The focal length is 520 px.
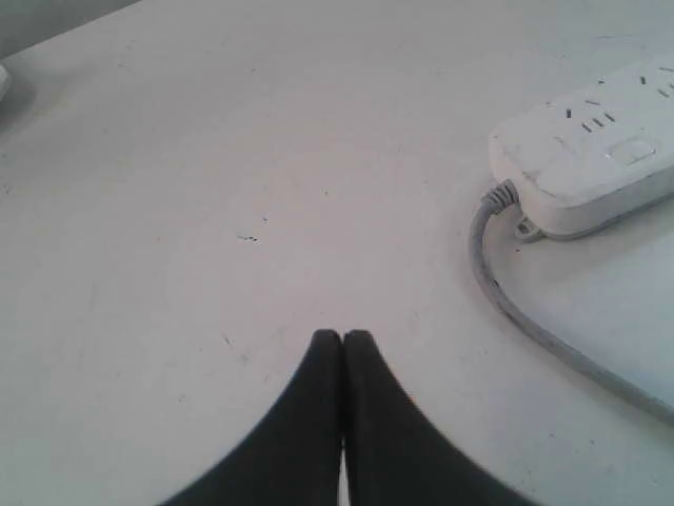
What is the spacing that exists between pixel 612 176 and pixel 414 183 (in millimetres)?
98

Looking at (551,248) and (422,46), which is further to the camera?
(422,46)

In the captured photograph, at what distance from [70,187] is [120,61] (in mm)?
183

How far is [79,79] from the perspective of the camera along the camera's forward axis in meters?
0.505

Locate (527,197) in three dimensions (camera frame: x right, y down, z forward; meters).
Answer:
(0.083, -0.014, 0.226)

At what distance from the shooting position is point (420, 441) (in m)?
0.074

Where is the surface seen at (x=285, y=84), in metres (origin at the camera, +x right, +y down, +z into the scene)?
(-0.037, -0.108, 0.388)

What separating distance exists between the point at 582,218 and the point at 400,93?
0.162 metres

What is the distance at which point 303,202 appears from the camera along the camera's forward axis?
295mm

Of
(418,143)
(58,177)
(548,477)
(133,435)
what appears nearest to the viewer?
(548,477)

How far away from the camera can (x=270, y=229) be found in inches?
11.36

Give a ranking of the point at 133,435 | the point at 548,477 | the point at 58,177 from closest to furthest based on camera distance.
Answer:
1. the point at 548,477
2. the point at 133,435
3. the point at 58,177

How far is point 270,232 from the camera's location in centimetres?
28.7

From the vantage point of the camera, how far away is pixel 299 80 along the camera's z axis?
1.270 feet

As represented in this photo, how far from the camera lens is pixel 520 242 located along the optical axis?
0.236m

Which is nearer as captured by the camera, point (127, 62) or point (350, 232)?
point (350, 232)

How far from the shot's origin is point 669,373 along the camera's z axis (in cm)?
18.2

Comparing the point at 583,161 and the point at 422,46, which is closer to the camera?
the point at 583,161

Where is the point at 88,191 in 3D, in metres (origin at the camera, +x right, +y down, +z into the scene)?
(-0.173, -0.027, 0.367)

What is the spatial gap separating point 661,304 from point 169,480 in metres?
0.204

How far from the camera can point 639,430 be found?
0.570ft

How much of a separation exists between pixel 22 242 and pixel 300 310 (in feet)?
0.719

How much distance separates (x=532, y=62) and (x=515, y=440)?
0.231 m
